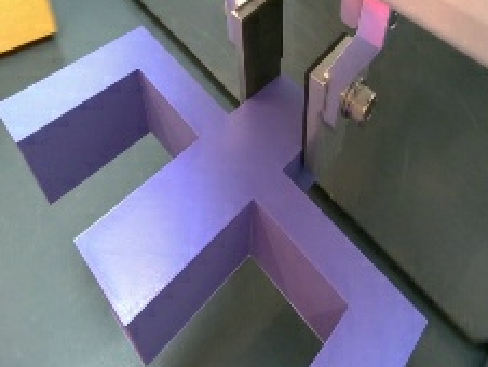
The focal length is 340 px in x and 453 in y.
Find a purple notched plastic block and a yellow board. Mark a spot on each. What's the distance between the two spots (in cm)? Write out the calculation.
Purple notched plastic block: at (229, 193), depth ≈ 12.4 cm
Yellow board: at (26, 14), depth ≈ 26.6 cm
Difference across the image ≈ 21.0 cm
Depth difference = 26.6 − 12.4 = 14.2 cm
Distance = √(difference across the image² + depth difference²) = √(21.0² + 14.2²) = 25.4 cm
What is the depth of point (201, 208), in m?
0.120
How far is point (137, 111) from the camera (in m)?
0.164
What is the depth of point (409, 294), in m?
0.205
